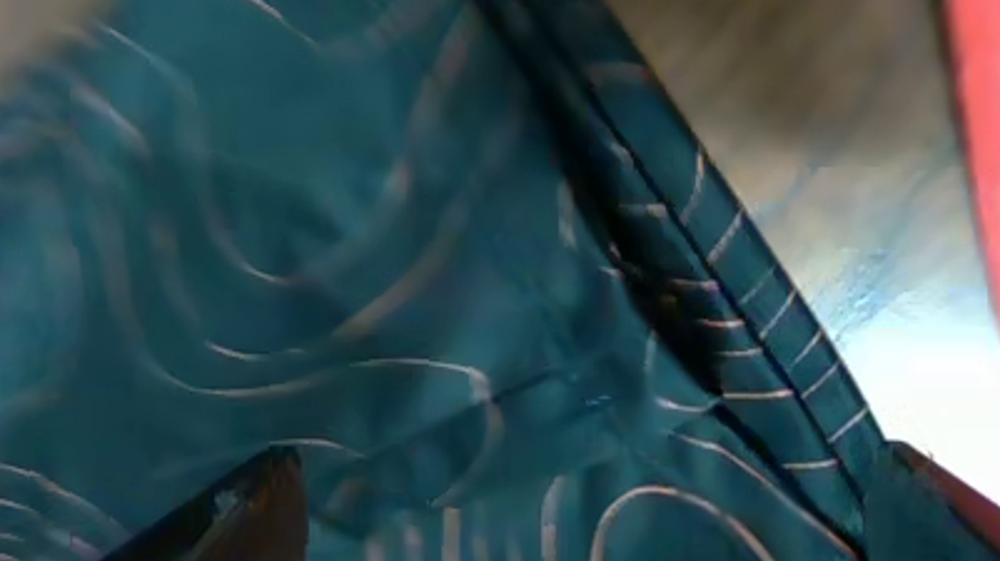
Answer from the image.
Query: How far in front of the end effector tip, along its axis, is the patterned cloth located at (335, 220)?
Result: 9.0 cm
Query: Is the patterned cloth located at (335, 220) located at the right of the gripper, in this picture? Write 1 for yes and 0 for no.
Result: 0
